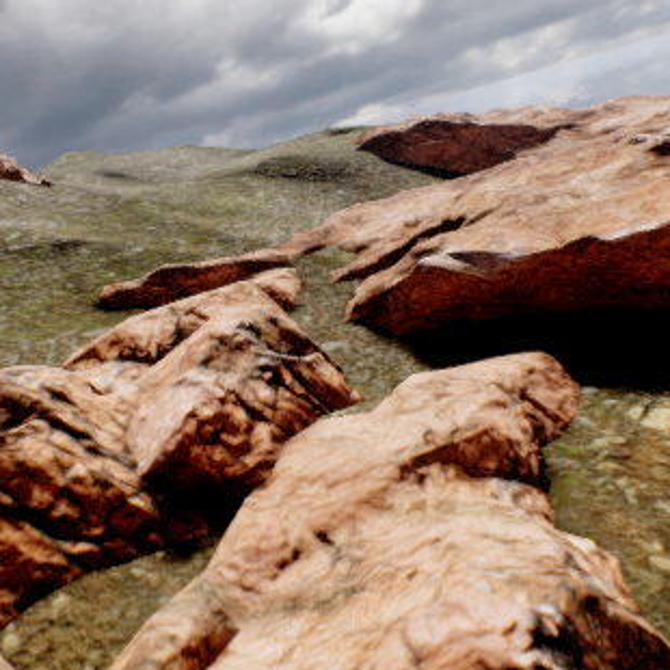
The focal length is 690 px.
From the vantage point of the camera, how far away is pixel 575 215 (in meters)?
55.8

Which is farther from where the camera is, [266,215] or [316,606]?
[266,215]

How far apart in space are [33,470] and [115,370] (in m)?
14.1

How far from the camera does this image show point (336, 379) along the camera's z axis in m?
44.1

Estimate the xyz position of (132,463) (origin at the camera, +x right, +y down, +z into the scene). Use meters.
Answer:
(-10.82, 6.64, 36.60)

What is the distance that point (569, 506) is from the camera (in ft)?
116

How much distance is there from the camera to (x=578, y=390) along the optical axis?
44809 millimetres

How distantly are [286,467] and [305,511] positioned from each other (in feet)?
11.0

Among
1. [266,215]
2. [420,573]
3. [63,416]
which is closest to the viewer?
[420,573]

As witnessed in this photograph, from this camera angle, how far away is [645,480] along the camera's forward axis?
37.4m

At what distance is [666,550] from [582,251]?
22.2 m

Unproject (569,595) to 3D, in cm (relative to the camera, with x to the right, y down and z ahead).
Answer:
(693, 772, 2314)

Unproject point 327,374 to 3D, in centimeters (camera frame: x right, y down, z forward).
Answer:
(-70, 226, 4364)

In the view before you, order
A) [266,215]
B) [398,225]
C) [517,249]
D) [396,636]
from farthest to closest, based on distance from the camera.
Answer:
1. [266,215]
2. [398,225]
3. [517,249]
4. [396,636]

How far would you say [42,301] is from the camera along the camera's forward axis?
58616mm

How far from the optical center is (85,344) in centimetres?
5185

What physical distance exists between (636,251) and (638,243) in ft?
2.39

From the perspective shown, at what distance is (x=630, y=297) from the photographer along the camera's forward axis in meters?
51.9

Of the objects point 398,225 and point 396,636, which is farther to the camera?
point 398,225

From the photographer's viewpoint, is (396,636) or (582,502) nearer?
(396,636)

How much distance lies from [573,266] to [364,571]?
98.3 ft

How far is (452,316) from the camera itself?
2070 inches

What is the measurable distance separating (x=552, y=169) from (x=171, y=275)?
138ft
